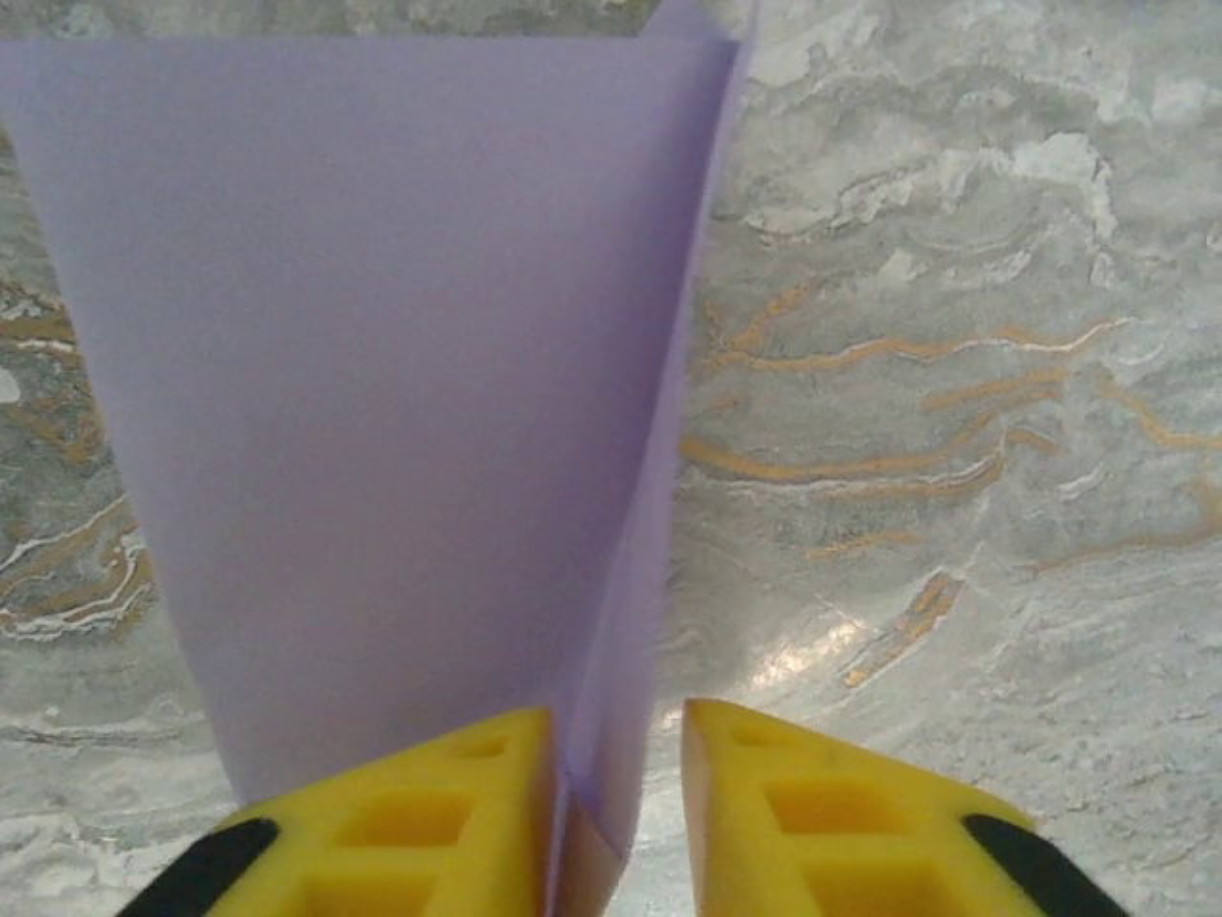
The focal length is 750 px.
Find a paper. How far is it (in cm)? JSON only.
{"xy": [375, 276], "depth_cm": 10.4}
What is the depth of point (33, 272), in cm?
10.3
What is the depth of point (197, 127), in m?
0.10
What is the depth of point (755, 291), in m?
0.11
